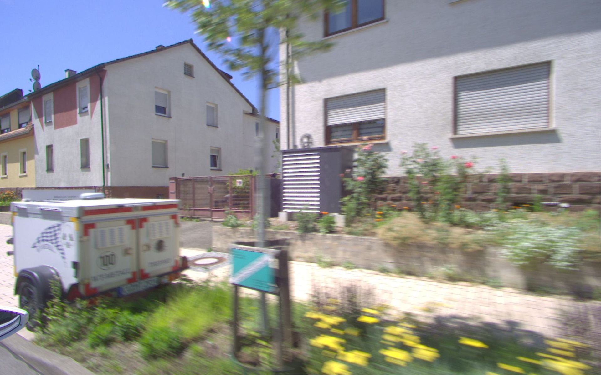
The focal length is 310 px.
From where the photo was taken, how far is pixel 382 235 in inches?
198

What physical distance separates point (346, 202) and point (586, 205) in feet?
14.7

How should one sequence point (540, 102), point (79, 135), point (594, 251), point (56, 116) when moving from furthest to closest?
point (56, 116), point (79, 135), point (540, 102), point (594, 251)

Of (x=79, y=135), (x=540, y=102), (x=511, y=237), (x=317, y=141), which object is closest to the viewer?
(x=511, y=237)

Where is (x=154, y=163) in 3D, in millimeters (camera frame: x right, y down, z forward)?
(-8005, -1556, 16798)

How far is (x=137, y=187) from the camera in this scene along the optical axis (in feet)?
51.9

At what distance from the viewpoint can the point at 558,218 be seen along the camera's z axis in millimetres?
5434

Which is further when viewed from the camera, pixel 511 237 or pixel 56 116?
pixel 56 116

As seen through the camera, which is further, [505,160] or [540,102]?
[540,102]

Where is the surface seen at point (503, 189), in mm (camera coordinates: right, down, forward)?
(4269, -69, 6488)

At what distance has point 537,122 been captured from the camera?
246 inches

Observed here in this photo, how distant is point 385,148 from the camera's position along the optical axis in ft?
25.8

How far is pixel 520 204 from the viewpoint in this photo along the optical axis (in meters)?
6.64

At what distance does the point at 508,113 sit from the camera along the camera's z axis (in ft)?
21.4

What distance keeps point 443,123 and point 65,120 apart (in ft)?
63.7

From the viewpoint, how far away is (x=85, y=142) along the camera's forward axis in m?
16.3

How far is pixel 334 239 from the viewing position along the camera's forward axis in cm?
550

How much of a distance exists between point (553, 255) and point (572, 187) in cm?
301

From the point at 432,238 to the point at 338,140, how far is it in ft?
15.0

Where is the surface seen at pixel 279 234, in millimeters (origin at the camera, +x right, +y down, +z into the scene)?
(-427, 788, 6131)

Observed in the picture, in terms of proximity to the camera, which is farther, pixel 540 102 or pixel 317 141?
pixel 317 141

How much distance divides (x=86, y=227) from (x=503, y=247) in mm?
5146

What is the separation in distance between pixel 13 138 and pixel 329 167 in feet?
81.9
